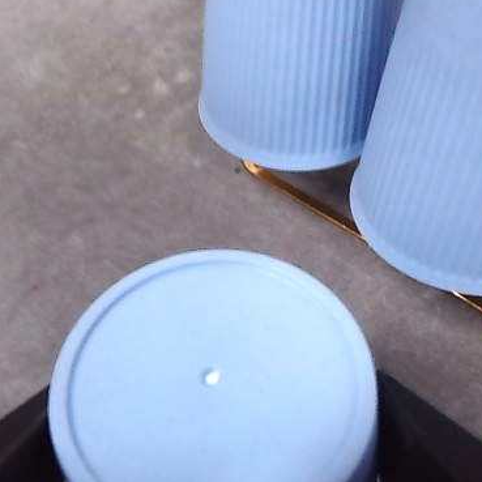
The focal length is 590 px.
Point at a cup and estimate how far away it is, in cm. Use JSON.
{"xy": [216, 395], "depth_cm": 9.5}
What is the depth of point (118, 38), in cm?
35.6
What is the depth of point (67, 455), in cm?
9.1
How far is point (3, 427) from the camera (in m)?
0.099
